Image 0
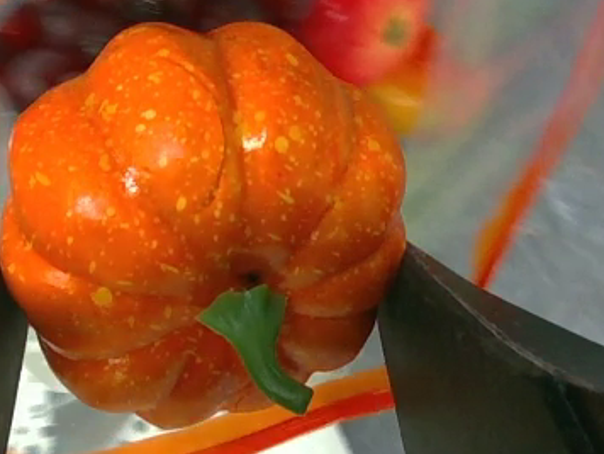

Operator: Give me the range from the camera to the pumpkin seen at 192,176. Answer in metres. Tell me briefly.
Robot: Close to 0.100 meters.
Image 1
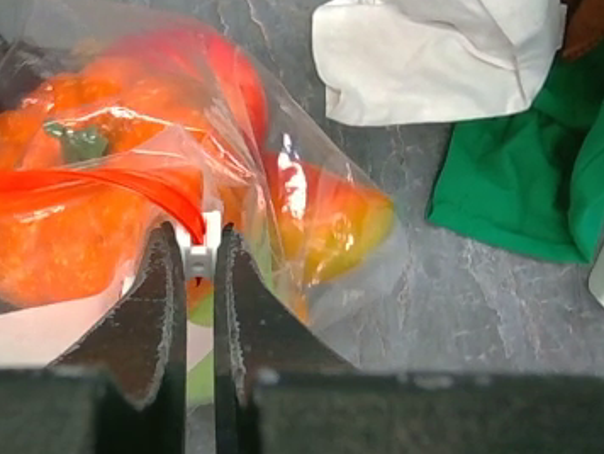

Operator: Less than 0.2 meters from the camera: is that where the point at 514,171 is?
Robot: no
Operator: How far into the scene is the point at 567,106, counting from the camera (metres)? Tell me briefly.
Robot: The camera is 0.439 meters from the point at 567,106.
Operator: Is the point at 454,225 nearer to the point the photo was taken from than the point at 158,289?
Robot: no
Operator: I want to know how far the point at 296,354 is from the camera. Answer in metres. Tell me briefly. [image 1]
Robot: Roughly 0.085 meters.
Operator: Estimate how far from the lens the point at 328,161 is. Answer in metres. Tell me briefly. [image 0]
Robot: It's about 0.109 meters away.
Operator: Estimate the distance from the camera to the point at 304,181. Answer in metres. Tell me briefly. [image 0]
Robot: Maybe 0.107 meters.
